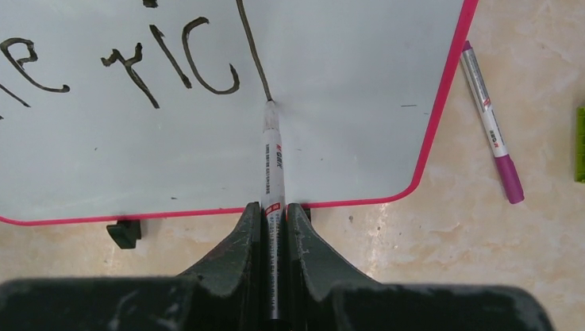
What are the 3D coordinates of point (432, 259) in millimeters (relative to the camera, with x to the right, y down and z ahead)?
(123, 82, 302)

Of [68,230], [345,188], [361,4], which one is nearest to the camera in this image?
[361,4]

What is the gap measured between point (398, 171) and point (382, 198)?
36 mm

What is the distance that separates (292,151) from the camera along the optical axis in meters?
0.225

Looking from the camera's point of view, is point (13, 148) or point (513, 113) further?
point (513, 113)

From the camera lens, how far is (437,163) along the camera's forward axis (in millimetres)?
296

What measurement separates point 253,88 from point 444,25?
0.322 ft

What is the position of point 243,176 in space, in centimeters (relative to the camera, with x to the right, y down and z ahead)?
(-3.5, 0.8, 24.5)

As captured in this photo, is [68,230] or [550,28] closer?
[550,28]

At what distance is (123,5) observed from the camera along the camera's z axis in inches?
5.82

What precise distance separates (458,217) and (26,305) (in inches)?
12.48

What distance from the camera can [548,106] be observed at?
0.949 feet

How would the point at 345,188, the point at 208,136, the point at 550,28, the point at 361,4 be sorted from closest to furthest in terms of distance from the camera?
the point at 361,4 < the point at 208,136 < the point at 345,188 < the point at 550,28

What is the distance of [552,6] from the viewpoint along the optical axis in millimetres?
283

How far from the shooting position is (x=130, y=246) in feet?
0.953

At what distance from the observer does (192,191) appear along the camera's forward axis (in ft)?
0.845

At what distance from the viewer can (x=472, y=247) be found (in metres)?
0.300

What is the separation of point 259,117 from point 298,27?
0.201ft

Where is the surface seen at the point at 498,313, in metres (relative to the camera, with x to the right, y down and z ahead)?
(0.020, 0.014, 0.033)

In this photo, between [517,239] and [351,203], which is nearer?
[351,203]

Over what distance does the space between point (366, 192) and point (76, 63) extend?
20.3 cm

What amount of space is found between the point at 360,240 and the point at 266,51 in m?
0.196

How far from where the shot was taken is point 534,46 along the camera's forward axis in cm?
28.6
